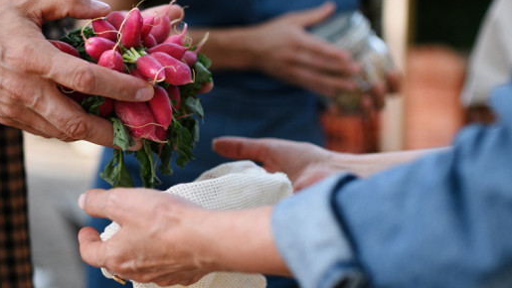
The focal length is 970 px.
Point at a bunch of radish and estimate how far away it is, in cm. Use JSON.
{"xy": [168, 81], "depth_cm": 75.6}
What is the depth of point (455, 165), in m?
0.567
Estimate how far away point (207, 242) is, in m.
0.634
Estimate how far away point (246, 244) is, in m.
0.620
